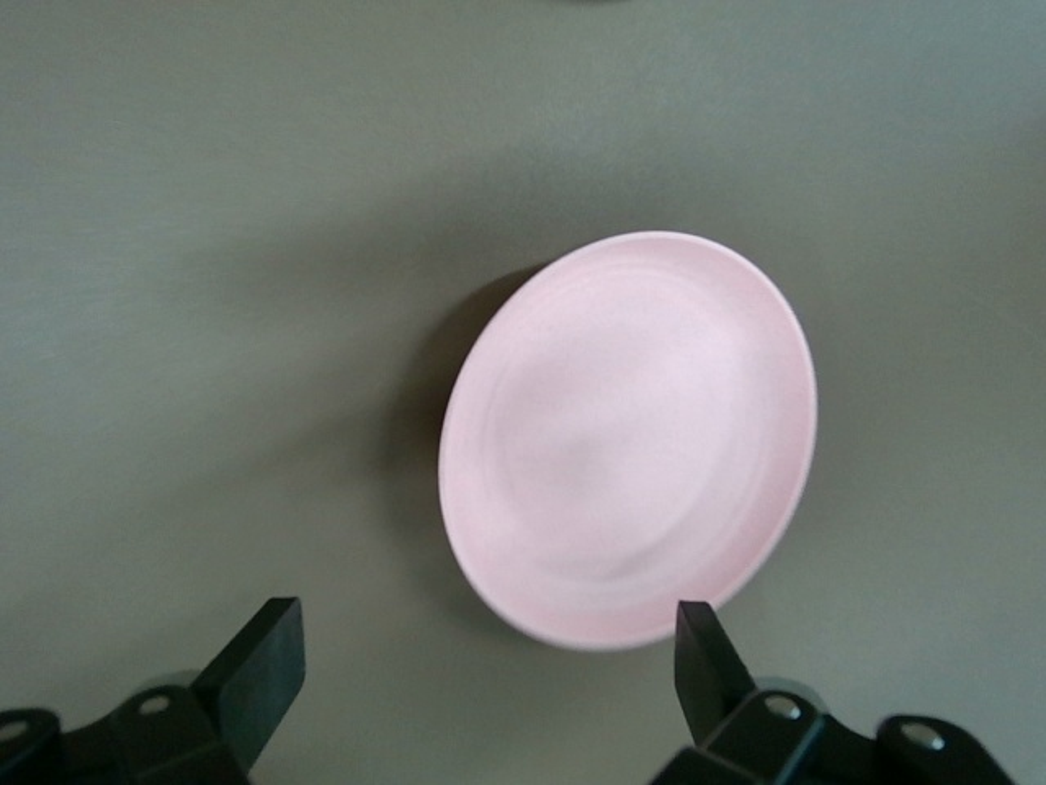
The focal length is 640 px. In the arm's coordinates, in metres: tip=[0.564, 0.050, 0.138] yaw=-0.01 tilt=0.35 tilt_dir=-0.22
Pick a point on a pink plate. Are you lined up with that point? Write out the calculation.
Pink plate: at (626, 448)
Going straight down, the gripper lands at: (405, 491)
Offset right in the image ~ 0.111 m
Offset up in the image ~ 0.010 m
Image right, in the arm's axes = (cos(yaw), sin(yaw)) = (cos(-0.01), sin(-0.01)) = (1.000, -0.010)
Image up, in the arm's axes = (-sin(yaw), cos(yaw)) = (0.010, 1.000)
Move = offset right * image right + offset up * image up = 0.111 * (1.000, -0.010) + 0.010 * (0.010, 1.000) = (0.111, 0.009) m
New position = tip + move = (0.564, 0.050) + (0.111, 0.009) = (0.675, 0.059) m
Length of the move = sqrt(0.111**2 + 0.009**2) = 0.111 m
Lined up (within 0.02 m)? 0.111 >= 0.02, so no
